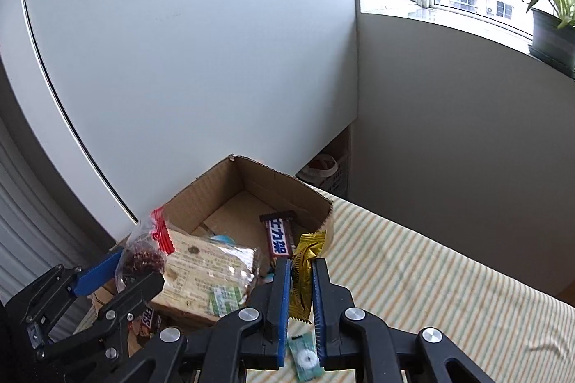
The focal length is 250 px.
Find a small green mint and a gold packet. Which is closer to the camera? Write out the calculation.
Small green mint: at (306, 360), depth ≈ 19.9 cm
Gold packet: at (305, 270), depth ≈ 11.4 cm
Depths: 11.4 < 19.9
Closer to the camera: gold packet
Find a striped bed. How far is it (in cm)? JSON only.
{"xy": [440, 311], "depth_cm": 21.2}
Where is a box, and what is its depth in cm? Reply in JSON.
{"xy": [255, 204], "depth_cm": 33.8}
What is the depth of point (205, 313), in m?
0.200
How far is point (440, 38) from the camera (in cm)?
40.6
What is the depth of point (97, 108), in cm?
19.6
